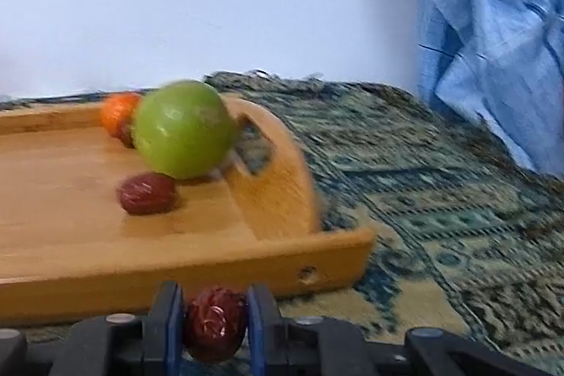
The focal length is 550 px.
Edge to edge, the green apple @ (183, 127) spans 5.6 cm.
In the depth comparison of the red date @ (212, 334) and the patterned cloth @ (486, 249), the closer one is the red date.
